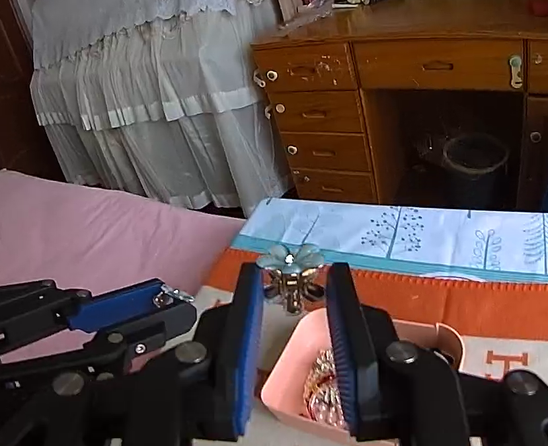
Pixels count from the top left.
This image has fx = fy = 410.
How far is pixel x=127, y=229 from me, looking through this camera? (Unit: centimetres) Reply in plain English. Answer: About 96.7 cm from the camera.
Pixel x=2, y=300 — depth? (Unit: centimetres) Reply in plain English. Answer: Roughly 18.1 cm.
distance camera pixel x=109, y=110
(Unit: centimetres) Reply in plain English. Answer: Approximately 159.4 cm.
